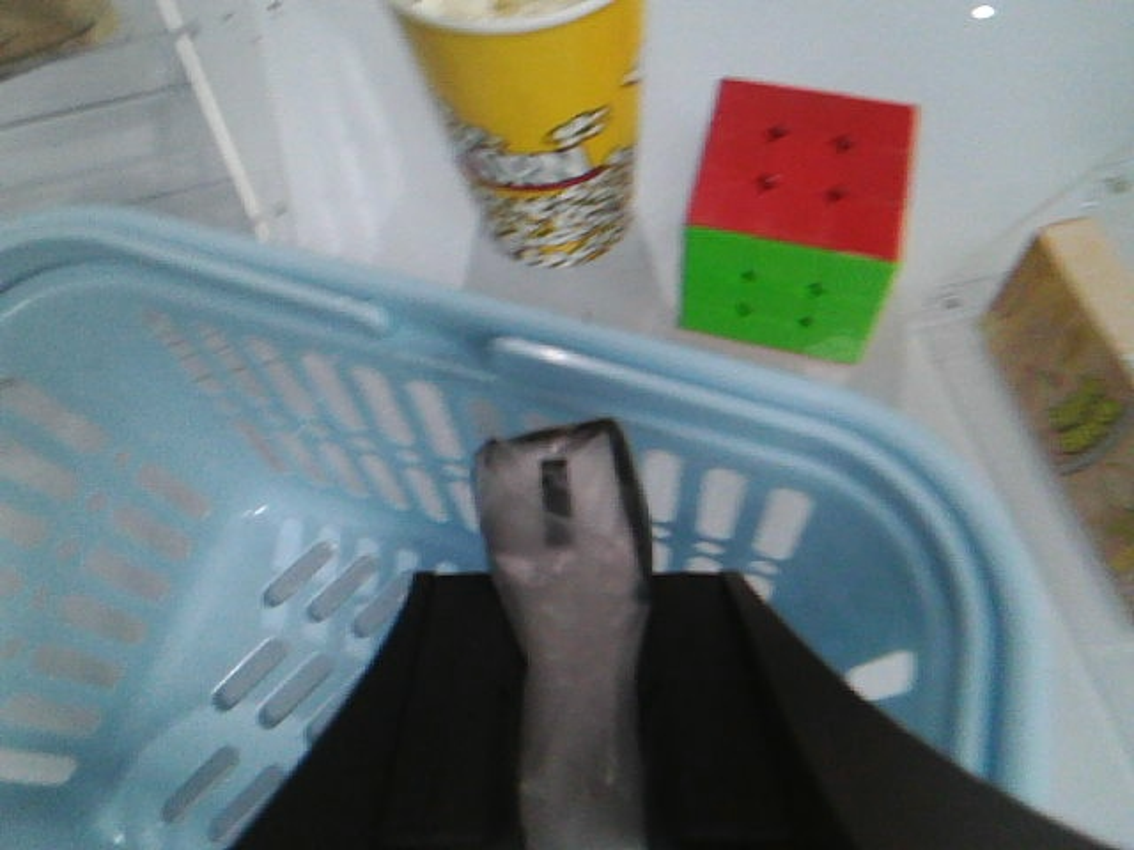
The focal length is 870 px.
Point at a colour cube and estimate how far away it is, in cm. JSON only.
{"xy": [798, 211], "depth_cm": 36.4}
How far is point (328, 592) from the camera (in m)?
0.390
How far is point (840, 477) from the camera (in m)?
0.229
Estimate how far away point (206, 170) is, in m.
0.510
